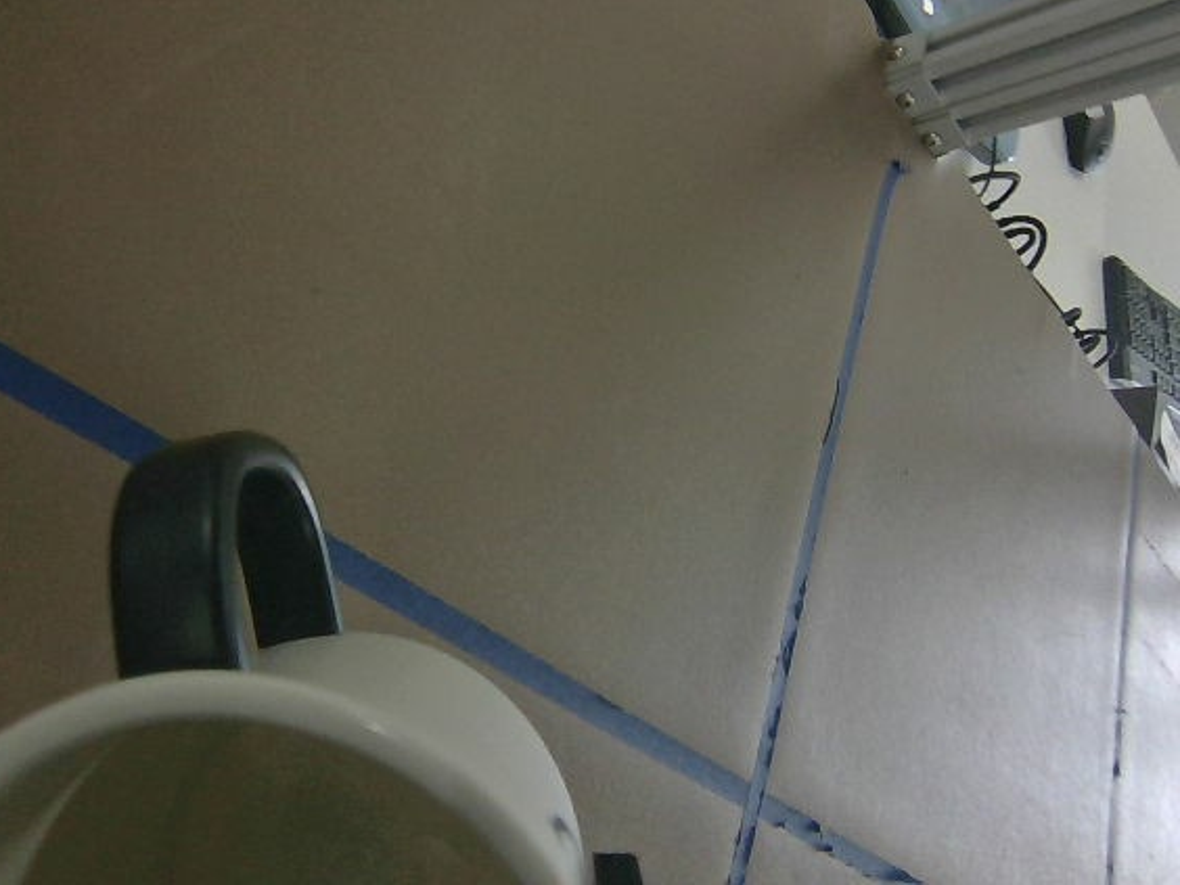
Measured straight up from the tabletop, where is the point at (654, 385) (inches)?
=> approximately 0.0 in
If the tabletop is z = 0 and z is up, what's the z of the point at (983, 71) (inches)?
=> approximately 2.0 in
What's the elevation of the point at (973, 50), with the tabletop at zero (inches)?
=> approximately 2.1 in
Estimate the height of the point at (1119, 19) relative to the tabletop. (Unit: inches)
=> approximately 4.6 in
